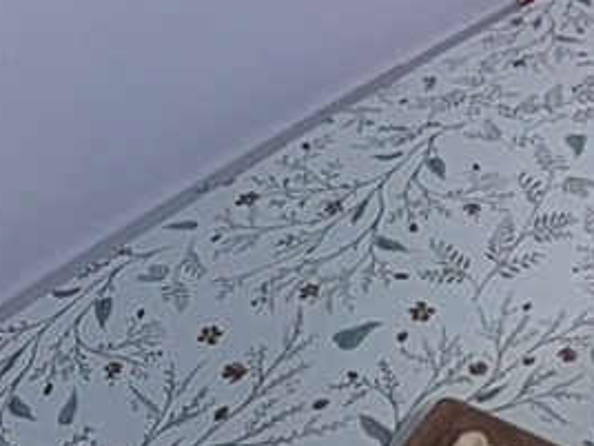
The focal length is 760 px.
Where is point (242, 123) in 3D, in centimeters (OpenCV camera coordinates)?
(-4.9, -9.0, 67.8)

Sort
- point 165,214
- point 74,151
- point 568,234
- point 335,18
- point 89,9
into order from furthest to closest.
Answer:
point 335,18 > point 165,214 > point 74,151 > point 89,9 > point 568,234

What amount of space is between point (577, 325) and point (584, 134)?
0.690ft

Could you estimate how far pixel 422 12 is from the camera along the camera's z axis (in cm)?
76.0

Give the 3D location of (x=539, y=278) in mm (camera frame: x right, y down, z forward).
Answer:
(162, 36, 485)

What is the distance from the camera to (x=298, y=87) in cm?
70.0

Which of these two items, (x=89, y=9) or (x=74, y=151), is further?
(x=74, y=151)

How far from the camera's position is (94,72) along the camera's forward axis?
1.870 feet

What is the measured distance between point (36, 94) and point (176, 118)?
130 mm

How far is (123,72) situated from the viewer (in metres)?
0.584

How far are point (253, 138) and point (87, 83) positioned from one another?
0.177 metres

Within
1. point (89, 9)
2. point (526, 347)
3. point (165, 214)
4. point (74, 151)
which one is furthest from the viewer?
point (165, 214)

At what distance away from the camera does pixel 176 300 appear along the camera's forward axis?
53.9cm

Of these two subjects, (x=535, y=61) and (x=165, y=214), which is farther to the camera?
(x=535, y=61)

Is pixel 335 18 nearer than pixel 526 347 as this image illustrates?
No

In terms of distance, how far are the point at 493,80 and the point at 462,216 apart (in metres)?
0.196

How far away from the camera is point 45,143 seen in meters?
0.568

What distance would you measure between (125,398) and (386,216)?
0.232m

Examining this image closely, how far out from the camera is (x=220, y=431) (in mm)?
441

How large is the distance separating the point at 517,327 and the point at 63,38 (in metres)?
0.384

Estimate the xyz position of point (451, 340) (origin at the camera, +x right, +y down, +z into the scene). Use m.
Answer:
(0.096, 0.073, 0.460)

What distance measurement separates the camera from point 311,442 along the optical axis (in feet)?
1.390

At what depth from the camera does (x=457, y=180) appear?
0.581 meters
